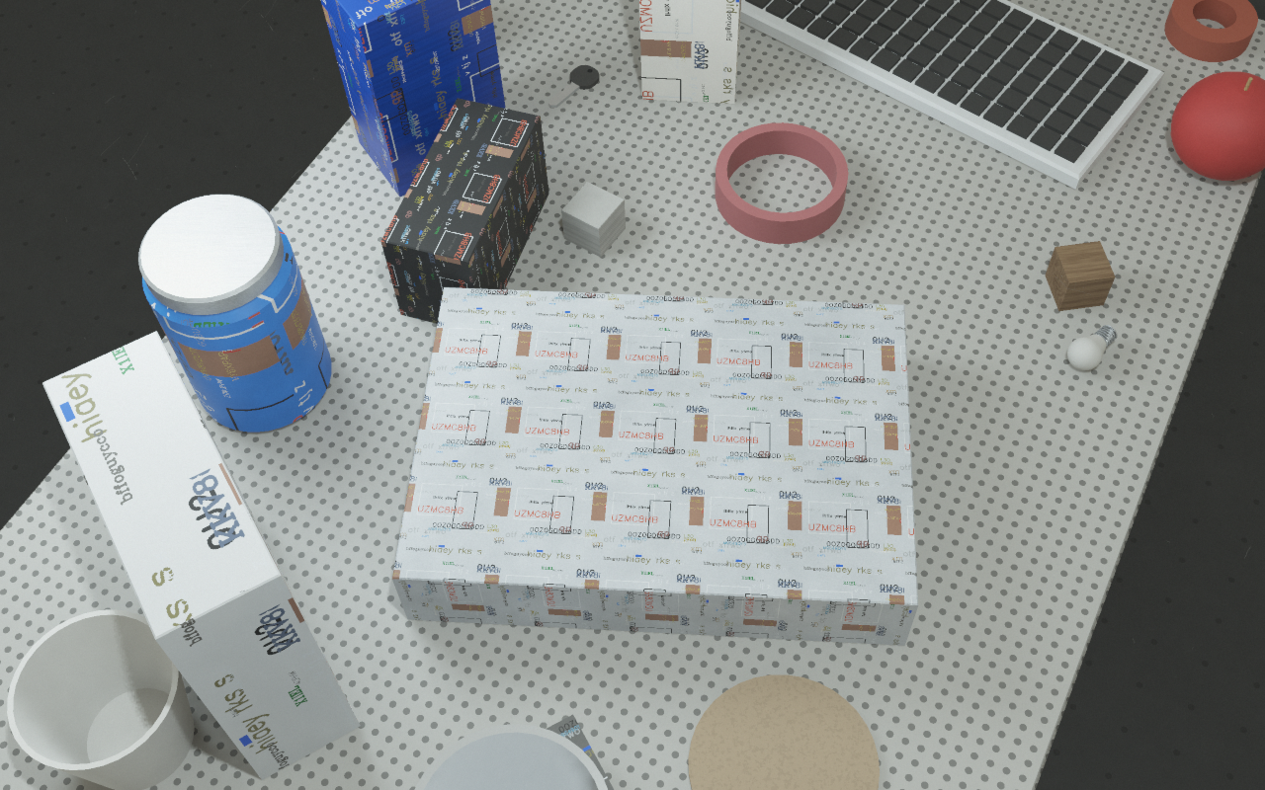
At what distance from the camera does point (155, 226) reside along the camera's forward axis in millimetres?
822

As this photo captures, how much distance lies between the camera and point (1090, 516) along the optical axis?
857mm

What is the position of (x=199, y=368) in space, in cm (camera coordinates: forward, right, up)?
(84.7, -25.8, 1.6)

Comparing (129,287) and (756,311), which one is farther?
(129,287)

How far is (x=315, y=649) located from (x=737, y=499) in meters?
0.249

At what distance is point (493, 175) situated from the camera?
916mm

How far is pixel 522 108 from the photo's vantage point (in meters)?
1.058

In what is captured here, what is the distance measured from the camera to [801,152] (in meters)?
1.018

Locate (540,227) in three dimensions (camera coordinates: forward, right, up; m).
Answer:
(0.994, -0.065, 0.117)

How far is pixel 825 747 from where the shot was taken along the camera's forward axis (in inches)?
30.68

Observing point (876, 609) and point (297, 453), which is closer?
point (876, 609)

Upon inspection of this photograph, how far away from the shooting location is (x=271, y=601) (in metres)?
0.650

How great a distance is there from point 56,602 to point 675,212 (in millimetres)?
475

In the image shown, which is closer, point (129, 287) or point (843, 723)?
point (843, 723)

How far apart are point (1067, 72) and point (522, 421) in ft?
1.648

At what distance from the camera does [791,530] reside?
31.30 inches

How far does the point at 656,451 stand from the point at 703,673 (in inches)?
5.11

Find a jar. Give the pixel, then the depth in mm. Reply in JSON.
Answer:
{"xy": [235, 311], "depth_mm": 806}
